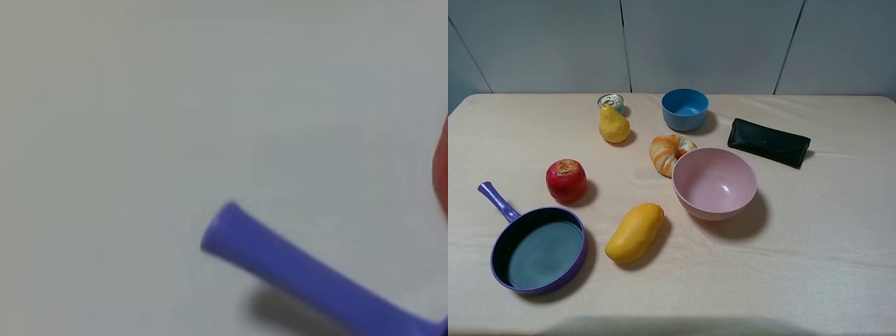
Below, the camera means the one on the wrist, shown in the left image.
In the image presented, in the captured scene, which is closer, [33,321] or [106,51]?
[33,321]

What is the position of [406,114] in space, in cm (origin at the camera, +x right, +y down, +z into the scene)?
(9.1, -2.7, 47.3)

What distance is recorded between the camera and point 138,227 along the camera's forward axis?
44.3 centimetres

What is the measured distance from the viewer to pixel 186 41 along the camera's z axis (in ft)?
1.689

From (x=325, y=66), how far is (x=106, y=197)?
134mm

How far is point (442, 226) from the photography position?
430mm

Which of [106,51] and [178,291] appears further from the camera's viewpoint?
[106,51]

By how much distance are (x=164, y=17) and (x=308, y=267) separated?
0.686 ft

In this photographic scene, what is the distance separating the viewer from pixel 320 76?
49.3 centimetres

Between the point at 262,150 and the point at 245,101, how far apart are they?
3.3 centimetres

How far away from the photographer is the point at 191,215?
44.5cm

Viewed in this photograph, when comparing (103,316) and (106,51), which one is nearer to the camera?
(103,316)

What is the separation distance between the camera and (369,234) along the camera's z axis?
0.431 meters

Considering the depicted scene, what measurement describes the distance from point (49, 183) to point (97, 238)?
42mm

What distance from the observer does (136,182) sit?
45.9 cm

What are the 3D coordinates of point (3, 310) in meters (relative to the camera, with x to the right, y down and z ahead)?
(-0.095, 0.062, 0.422)

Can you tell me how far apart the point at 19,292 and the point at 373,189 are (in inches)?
6.56

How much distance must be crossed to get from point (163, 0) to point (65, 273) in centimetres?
17.8

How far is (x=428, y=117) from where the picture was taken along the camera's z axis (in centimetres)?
47.1

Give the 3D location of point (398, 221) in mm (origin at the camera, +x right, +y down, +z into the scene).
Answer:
(80, 25, 434)

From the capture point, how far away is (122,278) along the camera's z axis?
427mm
